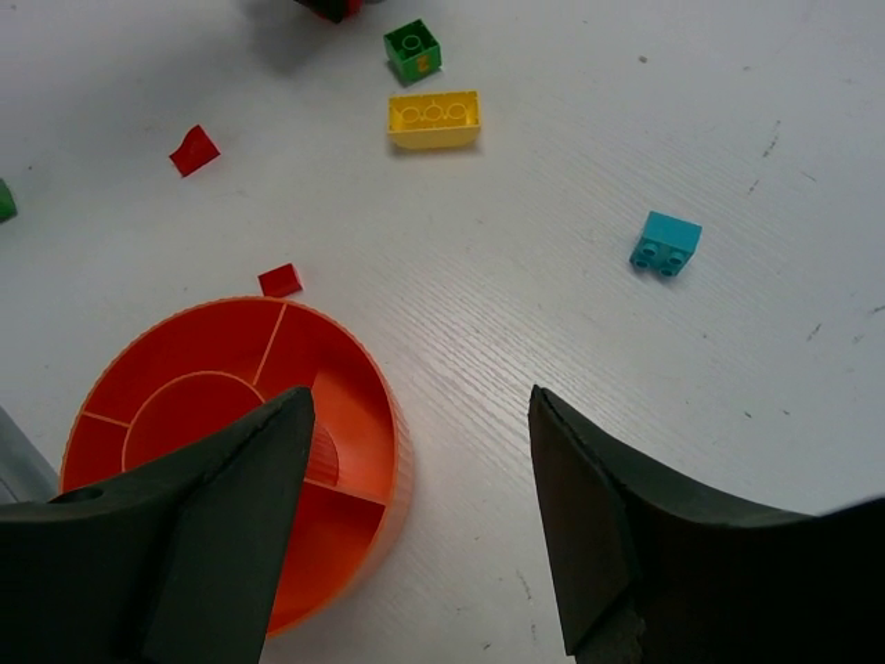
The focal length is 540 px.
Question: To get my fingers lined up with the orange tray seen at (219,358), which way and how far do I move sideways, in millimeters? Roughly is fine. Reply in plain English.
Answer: Relative to the jaws, the side-to-side position of the orange tray is 111 mm left.

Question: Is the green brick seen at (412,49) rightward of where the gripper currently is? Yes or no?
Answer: No

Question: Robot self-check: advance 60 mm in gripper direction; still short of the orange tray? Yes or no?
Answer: Yes

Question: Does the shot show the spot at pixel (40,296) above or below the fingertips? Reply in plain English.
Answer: In the shot, the spot at pixel (40,296) is above the fingertips.

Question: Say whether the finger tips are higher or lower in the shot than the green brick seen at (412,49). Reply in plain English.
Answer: In the shot, the finger tips appear lower than the green brick seen at (412,49).

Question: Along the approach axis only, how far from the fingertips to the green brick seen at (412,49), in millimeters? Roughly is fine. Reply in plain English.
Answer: Along the gripper's pointing direction, the green brick seen at (412,49) lies ahead of the fingertips by 328 mm.

